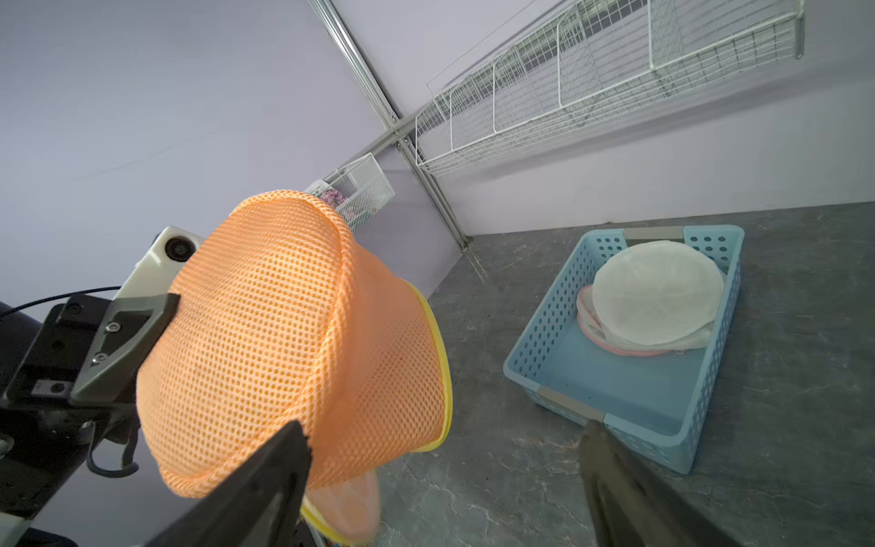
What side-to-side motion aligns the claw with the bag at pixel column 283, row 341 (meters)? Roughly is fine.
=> left by 0.08 meters
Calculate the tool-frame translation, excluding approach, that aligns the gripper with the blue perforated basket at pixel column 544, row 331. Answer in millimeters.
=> right by 161 millimeters and down by 212 millimeters
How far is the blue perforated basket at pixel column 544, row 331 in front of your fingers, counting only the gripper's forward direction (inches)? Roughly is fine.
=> about 13 inches
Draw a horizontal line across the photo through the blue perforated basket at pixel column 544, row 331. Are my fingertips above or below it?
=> below
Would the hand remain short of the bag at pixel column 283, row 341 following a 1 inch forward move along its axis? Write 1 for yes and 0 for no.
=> 1
